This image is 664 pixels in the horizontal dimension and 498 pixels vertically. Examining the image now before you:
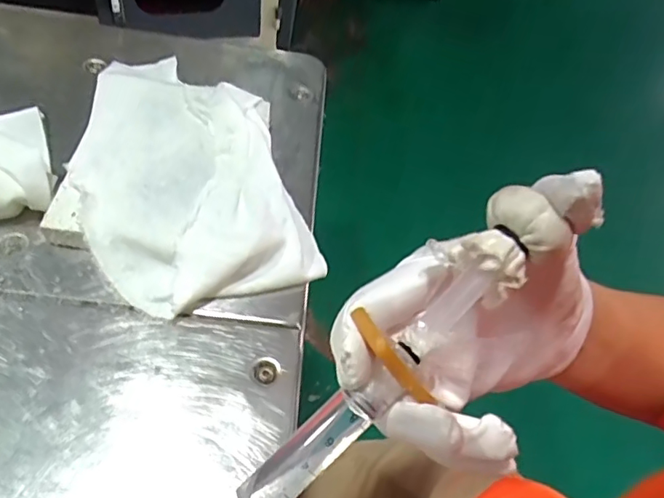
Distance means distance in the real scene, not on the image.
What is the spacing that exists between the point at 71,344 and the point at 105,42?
0.949 ft

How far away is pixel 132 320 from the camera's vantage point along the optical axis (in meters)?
0.339

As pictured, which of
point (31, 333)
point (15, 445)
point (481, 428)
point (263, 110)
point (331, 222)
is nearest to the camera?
point (481, 428)

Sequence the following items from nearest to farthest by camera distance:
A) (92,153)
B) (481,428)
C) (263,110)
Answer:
1. (481,428)
2. (92,153)
3. (263,110)

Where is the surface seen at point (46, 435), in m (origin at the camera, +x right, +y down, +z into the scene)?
(-0.156, 0.102, 0.292)

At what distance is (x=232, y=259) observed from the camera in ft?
1.175

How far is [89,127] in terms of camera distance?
1.326ft

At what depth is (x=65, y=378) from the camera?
312 mm

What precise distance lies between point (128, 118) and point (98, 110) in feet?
0.073

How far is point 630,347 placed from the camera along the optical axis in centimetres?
31.4

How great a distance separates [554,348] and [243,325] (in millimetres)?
185

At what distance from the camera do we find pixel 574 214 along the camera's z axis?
19.3cm

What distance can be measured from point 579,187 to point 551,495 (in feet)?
1.180

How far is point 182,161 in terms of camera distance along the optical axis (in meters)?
0.401

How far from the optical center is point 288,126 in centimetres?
47.4

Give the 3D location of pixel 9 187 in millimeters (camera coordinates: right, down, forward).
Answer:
(-211, -40, 357)

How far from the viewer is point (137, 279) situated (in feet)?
1.156

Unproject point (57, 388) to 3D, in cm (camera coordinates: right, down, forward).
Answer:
(-15.7, 8.0, 30.8)

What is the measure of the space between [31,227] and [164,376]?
5.76 inches

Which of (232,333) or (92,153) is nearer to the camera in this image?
(232,333)

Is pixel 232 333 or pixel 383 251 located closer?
pixel 232 333

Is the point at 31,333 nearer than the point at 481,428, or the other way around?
the point at 481,428

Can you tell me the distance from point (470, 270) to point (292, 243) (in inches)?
7.41
